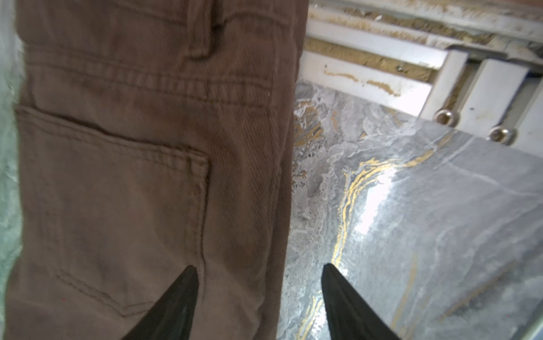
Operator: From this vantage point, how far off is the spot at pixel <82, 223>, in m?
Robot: 0.121
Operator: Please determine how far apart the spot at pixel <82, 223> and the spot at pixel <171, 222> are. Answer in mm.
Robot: 65
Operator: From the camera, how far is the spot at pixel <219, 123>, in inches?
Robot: 3.5
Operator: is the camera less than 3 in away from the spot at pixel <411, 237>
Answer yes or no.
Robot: no
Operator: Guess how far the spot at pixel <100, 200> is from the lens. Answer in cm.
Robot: 11.5
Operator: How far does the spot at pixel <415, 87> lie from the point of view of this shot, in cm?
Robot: 11.8
